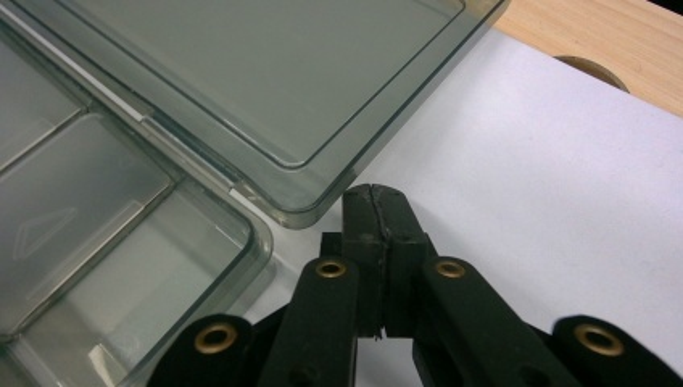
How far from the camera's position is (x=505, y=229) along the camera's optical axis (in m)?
0.11

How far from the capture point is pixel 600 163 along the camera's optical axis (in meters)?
0.12

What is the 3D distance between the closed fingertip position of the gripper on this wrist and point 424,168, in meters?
0.03

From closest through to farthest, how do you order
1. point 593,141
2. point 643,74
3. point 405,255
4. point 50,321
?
point 405,255 → point 50,321 → point 593,141 → point 643,74

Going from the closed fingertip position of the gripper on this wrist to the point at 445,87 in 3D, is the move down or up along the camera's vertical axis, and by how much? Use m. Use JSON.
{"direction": "up", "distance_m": 0.047}

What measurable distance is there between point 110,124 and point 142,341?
6.1 centimetres

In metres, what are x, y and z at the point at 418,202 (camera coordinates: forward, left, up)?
(0.118, -0.026, -0.003)

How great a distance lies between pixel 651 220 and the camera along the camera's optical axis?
114mm

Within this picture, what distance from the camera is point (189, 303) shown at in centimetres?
10.3

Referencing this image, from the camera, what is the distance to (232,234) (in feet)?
0.37

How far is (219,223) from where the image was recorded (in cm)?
11.3

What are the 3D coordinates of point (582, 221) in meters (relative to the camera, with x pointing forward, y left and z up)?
(0.115, -0.080, -0.010)

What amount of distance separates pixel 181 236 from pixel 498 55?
0.454 ft

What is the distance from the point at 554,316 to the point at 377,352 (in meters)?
0.05

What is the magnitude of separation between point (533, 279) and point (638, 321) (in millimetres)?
31

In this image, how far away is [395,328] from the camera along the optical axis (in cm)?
7.5

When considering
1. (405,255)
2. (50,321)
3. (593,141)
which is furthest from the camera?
(593,141)

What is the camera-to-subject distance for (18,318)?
0.10 meters

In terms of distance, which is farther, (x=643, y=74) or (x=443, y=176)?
(x=643, y=74)

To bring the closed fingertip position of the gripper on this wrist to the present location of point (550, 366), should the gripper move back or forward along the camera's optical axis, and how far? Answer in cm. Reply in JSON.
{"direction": "back", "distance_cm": 6.7}

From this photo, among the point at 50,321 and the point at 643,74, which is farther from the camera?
the point at 643,74

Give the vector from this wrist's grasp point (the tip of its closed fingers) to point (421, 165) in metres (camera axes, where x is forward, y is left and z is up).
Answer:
(0.011, -0.019, 0.016)

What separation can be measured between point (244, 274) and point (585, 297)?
0.10 m

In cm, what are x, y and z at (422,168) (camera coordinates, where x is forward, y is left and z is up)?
(12.3, -2.9, 0.8)

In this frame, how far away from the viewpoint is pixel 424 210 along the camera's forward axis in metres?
0.12
